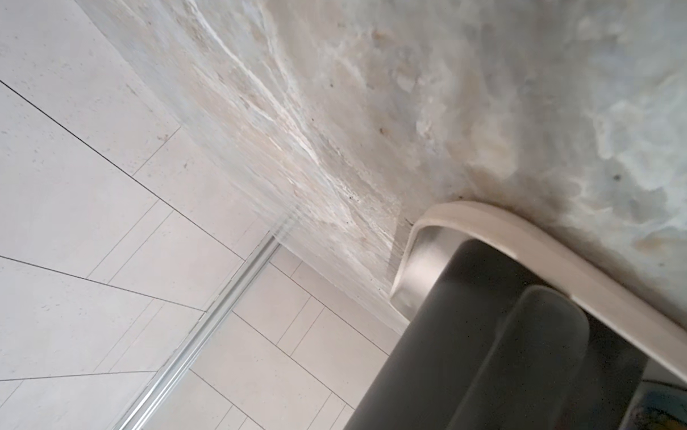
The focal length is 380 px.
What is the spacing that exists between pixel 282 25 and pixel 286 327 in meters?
0.755

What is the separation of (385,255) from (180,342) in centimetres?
66.1

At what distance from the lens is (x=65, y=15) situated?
0.335m

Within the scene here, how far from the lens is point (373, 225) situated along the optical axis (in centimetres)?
24.1

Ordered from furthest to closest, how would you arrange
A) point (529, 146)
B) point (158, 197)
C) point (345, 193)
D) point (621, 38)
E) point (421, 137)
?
point (158, 197) > point (345, 193) > point (421, 137) > point (529, 146) > point (621, 38)

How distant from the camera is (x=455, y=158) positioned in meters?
0.116

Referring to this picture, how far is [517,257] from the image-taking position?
0.101 m

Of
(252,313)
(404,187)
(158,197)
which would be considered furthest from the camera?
(252,313)

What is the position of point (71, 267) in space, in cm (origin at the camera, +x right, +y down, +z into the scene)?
(-30.1, 5.8, 47.6)

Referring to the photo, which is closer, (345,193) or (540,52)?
(540,52)

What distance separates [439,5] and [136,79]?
0.406 m

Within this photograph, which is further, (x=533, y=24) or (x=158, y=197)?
(x=158, y=197)

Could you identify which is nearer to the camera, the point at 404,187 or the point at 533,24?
the point at 533,24

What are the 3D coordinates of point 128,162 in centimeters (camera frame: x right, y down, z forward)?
(-23.0, -5.1, 46.2)

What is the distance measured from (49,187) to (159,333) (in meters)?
0.384

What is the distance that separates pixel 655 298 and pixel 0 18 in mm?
410

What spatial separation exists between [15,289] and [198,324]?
1.329ft

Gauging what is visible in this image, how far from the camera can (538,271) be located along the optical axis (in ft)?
0.326

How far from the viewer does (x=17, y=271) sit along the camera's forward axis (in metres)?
0.424

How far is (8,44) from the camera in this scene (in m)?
0.319

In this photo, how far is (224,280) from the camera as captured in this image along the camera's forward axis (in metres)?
0.811

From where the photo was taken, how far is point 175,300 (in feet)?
2.293

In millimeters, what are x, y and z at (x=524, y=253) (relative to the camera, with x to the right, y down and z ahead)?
(51, 10, 100)
